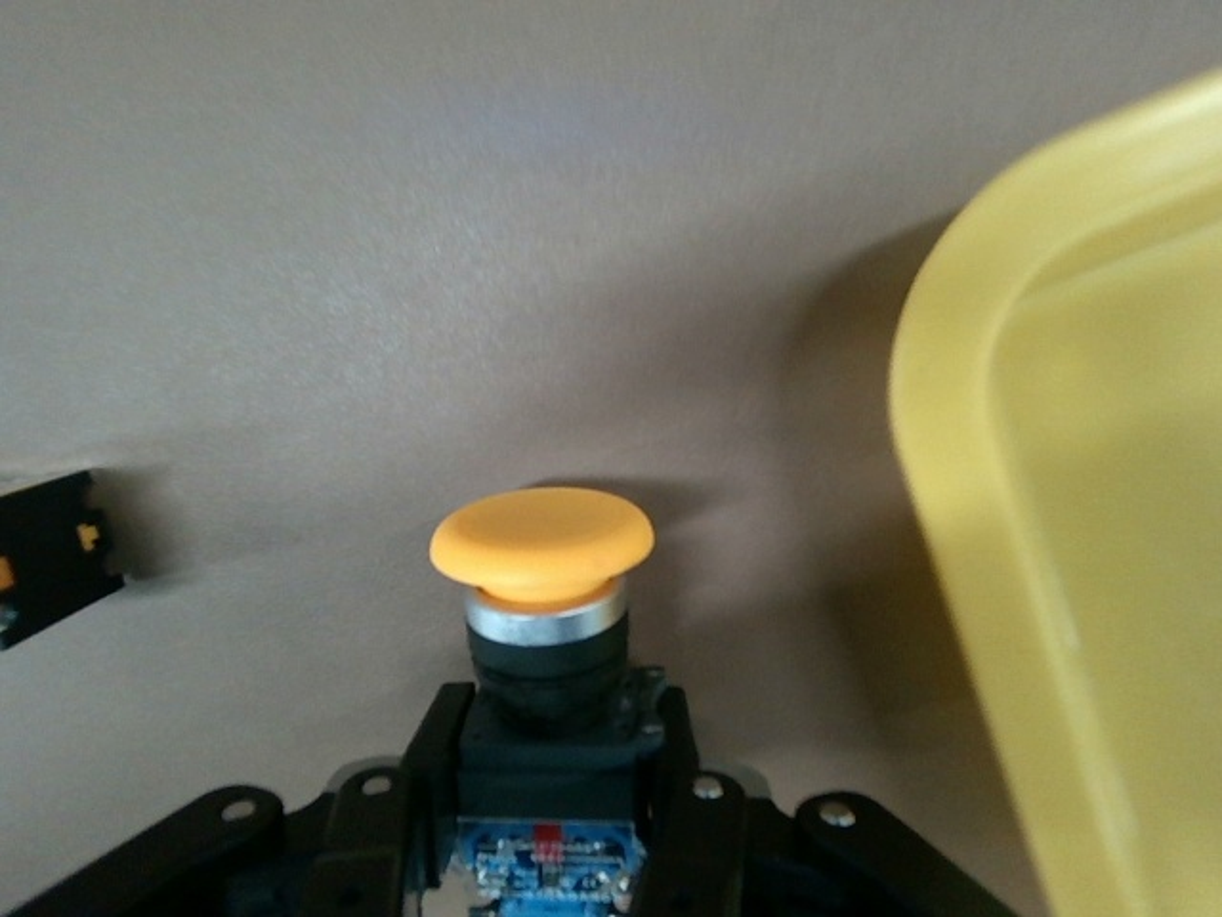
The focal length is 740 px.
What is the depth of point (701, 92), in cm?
14.0
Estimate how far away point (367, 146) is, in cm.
14.9
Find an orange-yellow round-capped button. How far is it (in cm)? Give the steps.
Location: (541, 549)
Edge pixels: (430, 549), (650, 549)
Size in pixels = 650 - 430 = 220 px
Physical size: about 3.9 cm
Depth = focal length * physical size / size in pixels = 740 * 3.9 / 220 = 13.1 cm
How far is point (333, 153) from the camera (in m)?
0.151
